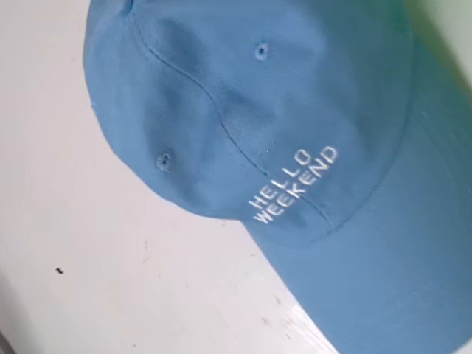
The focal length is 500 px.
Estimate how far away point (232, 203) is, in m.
0.232
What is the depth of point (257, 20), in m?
0.208
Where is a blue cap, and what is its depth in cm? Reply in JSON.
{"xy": [266, 95], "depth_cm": 21.5}
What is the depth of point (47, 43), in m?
0.456
